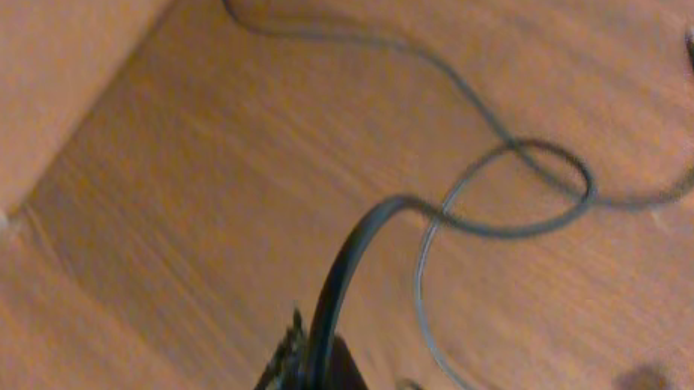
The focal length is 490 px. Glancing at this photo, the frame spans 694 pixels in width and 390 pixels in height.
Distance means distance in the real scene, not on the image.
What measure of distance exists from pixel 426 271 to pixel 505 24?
18.5 cm

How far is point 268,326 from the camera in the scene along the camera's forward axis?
1.082ft

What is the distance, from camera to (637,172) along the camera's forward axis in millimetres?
325

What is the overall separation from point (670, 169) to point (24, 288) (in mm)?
458

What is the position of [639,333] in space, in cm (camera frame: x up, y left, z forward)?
(-8.5, -17.8, 30.7)

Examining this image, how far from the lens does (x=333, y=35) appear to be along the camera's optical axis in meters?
0.36

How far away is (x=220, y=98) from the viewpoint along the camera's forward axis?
0.36m

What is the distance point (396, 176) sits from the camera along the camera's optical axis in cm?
34.1

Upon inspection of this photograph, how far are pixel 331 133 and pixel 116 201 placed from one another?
169 mm

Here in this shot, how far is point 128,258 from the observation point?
0.35m

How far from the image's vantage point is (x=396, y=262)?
330 millimetres

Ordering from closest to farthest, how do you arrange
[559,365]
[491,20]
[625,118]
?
[559,365] → [625,118] → [491,20]

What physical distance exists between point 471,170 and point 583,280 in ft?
0.32

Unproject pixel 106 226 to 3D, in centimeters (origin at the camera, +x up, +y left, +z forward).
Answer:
(-2.4, 17.9, 35.4)

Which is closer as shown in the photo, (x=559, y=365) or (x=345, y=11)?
(x=559, y=365)

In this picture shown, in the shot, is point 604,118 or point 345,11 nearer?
point 604,118

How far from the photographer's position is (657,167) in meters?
0.32

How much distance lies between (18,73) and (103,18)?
0.07 metres

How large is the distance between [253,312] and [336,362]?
0.868ft

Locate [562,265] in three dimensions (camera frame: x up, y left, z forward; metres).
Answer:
(-0.045, -0.137, 0.319)

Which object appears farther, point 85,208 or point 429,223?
point 85,208

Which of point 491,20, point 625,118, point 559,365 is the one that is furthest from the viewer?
point 491,20

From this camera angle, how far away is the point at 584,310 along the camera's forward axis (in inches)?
12.32
